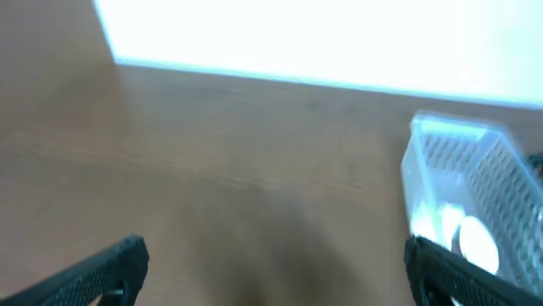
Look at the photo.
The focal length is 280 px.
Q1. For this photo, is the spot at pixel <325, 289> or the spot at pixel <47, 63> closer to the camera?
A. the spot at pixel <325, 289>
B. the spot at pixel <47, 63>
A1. A

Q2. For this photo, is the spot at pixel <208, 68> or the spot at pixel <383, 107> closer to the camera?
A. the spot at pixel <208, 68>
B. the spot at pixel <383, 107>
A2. B

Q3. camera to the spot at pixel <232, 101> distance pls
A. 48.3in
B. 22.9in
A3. B

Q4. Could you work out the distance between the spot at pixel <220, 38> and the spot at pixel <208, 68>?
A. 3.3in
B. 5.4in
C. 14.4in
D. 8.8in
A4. A

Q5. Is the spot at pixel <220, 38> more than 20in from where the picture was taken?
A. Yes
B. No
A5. A

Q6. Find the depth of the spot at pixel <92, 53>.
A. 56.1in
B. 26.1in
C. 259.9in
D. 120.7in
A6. B

